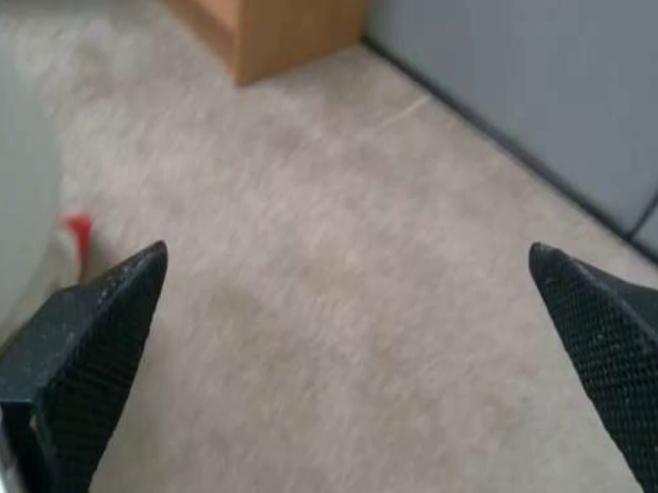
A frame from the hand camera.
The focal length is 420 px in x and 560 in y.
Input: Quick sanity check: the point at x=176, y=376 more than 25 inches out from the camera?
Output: No
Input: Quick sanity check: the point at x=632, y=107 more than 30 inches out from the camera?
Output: No
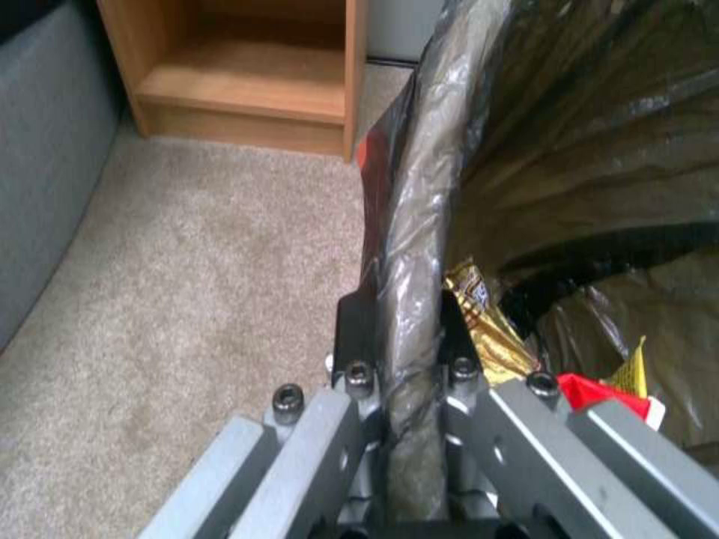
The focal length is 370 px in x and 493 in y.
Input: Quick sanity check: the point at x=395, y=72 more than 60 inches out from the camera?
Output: No
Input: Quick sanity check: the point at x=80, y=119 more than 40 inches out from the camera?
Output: No
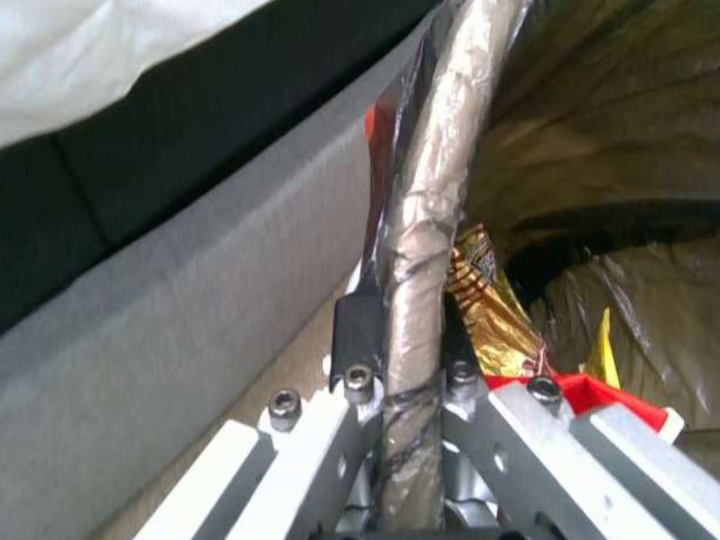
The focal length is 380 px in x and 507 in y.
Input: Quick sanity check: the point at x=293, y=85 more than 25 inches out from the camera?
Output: No
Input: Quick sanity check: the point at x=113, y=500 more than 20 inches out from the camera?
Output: No
